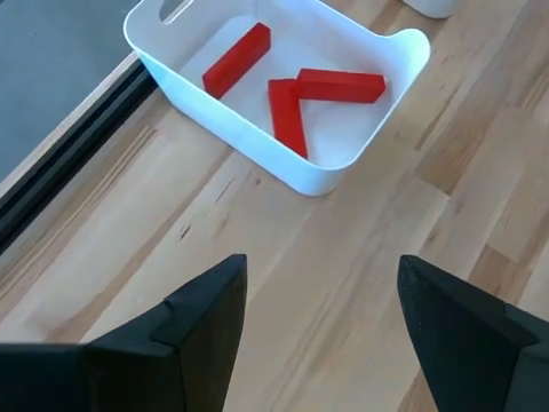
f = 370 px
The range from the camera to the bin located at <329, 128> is 32.9 centimeters.
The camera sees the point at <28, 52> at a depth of 142.4 centimeters.
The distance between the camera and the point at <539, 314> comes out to 28.4 centimeters.
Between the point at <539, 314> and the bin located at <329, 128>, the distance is 23.1 centimeters.
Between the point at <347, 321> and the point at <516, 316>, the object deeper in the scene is the point at <347, 321>.
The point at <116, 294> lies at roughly 29.4 centimeters from the camera.
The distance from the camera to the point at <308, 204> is 31.4 centimeters.
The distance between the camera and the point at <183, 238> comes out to 30.7 centimeters.
